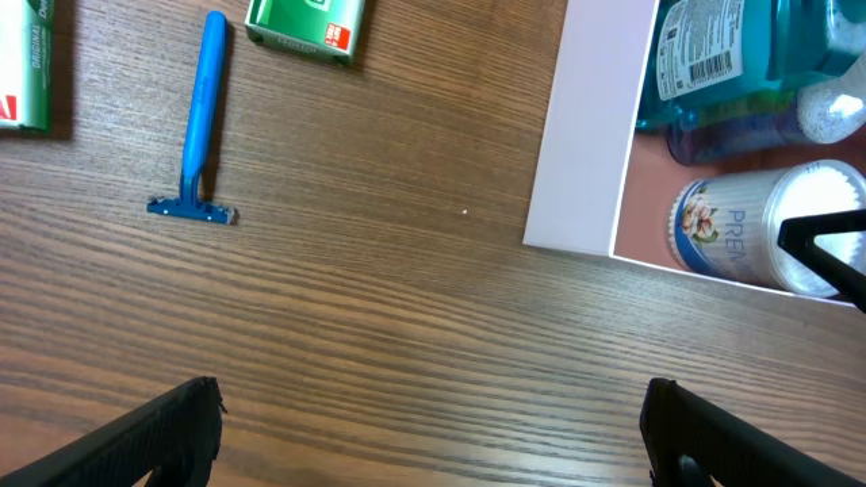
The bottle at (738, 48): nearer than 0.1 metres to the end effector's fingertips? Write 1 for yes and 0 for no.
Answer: 0
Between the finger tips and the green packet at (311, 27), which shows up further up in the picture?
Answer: the green packet at (311, 27)
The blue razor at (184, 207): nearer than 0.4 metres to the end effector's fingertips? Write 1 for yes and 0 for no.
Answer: 1
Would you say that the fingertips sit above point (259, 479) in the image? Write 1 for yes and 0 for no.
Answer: 1
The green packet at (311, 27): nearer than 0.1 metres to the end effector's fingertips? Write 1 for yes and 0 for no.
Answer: 0
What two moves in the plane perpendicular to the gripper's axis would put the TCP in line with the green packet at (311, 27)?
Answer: 0.064 metres left, 0.073 metres up
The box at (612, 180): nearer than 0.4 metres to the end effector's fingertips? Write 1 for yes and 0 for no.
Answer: 1
